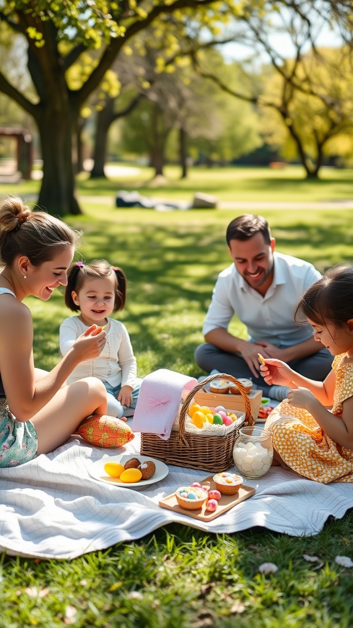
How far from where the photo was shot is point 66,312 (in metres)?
7.55

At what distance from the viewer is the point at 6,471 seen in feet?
11.2

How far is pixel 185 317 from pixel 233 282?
2.30 metres

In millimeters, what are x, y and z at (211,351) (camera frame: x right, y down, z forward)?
(290, 311, 5234)

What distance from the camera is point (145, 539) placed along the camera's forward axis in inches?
114

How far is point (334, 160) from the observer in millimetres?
66938

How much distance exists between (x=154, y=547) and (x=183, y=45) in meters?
14.6

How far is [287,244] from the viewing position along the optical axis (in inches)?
508

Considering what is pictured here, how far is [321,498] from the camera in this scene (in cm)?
331

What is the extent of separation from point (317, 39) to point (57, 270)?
8418 millimetres

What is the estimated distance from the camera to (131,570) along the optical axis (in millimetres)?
2611

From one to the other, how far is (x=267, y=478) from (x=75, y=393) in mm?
1255

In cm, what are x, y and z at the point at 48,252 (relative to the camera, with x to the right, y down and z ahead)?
(-67, -32, 328)

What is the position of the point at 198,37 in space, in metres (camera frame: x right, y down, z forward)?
(0.52, -6.47, 14.65)

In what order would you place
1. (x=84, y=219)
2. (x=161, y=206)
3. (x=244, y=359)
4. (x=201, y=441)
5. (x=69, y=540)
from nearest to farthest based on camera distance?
(x=69, y=540) < (x=201, y=441) < (x=244, y=359) < (x=84, y=219) < (x=161, y=206)

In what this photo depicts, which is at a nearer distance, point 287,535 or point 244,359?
point 287,535

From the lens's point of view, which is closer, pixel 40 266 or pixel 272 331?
pixel 40 266

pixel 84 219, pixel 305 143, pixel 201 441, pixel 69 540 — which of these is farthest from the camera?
pixel 305 143

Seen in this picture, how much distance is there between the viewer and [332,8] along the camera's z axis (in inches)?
360

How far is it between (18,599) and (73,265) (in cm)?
247

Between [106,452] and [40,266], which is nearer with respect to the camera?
[40,266]

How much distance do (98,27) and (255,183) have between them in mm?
27562

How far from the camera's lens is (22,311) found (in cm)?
312
